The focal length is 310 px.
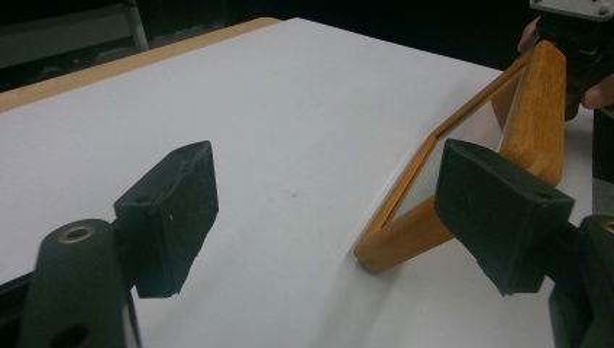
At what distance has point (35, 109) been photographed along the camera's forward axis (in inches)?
12.54

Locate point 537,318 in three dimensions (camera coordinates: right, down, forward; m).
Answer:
(0.137, 0.085, 0.183)

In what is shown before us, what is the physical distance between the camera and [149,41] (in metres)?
1.773

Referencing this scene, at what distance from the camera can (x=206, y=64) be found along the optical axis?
435 millimetres

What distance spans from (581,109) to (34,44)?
185.2 cm

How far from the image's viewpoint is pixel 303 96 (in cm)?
37.9

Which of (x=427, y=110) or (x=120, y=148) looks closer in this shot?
(x=120, y=148)

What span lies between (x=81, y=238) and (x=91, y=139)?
0.269 metres

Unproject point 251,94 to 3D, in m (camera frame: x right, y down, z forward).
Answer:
(-0.064, -0.093, 0.372)

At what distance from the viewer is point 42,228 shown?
0.208 meters

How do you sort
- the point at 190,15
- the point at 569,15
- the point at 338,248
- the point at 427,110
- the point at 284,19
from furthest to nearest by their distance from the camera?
the point at 190,15 > the point at 284,19 > the point at 427,110 > the point at 569,15 > the point at 338,248

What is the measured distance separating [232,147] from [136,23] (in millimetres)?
1641

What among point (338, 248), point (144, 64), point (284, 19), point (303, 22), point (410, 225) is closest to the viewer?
point (410, 225)

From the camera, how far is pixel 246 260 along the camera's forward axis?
0.657 feet

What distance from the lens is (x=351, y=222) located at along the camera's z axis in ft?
0.756

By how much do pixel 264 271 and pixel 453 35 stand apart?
76.9 cm

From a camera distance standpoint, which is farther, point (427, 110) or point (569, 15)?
point (427, 110)

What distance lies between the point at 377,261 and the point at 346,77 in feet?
0.996

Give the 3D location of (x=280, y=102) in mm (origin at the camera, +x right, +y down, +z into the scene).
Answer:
(-29, -82, 364)

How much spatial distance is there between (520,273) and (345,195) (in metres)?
0.178

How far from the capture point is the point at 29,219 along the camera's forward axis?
212mm

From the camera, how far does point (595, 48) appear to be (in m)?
0.242

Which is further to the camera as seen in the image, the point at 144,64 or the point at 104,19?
the point at 104,19
